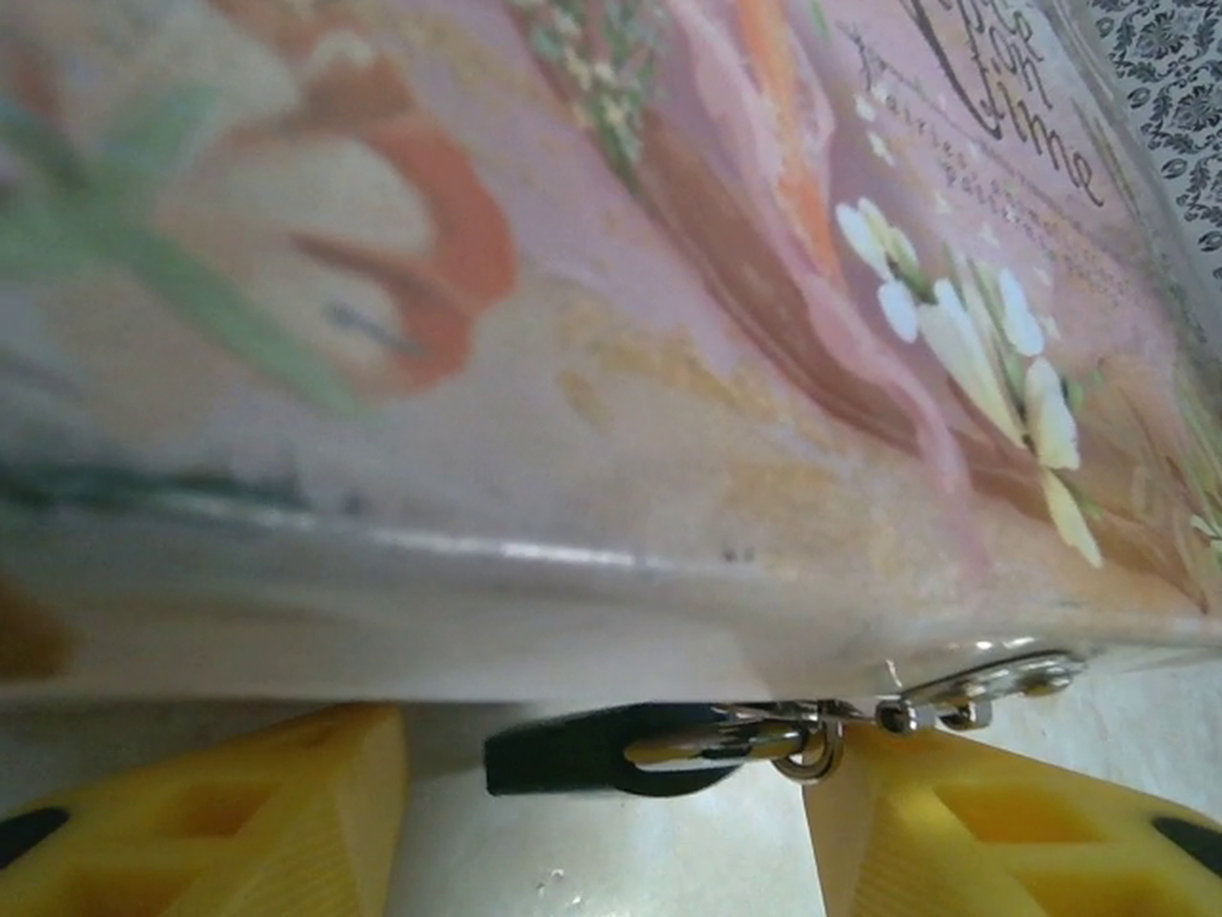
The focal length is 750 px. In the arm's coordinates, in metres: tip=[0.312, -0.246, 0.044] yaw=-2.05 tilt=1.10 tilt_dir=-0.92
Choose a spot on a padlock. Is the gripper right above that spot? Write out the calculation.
Padlock: pixel (594, 751)
Spot straight below the gripper: (604, 739)
Offset right in the image ~ -0.006 m
Offset up in the image ~ -0.003 m
Image right, in the arm's axes = (cos(yaw), sin(yaw)) = (cos(-2.05), sin(-2.05)) = (-0.461, -0.887)
Image up, in the arm's axes = (-sin(yaw), cos(yaw)) = (0.887, -0.461)
Move = offset right * image right + offset up * image up = -0.006 * (-0.461, -0.887) + (-0.003) * (0.887, -0.461) = (0.000, 0.007) m
Target = tip + move = (0.312, -0.246) + (0.000, 0.007) = (0.312, -0.239) m
Length of the move = sqrt(0.000**2 + 0.007**2) = 0.007 m
Lined up (within 0.02 m)? 0.007 < 0.02, so yes
